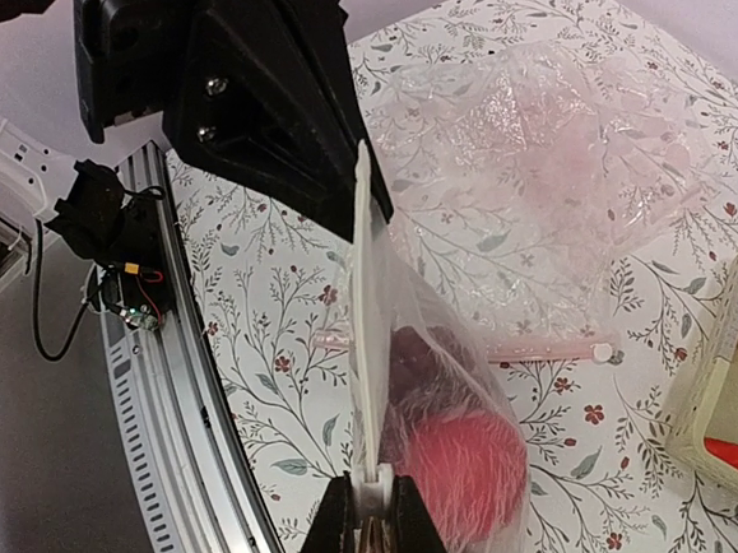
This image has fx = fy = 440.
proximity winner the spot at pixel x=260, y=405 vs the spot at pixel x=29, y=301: the spot at pixel x=260, y=405
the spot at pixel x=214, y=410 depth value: 15.0 inches
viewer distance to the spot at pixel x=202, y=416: 15.1 inches
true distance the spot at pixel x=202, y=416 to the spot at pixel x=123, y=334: 6.3 inches
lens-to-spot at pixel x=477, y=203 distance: 15.9 inches
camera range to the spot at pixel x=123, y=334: 17.8 inches
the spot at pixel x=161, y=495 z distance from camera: 14.1 inches
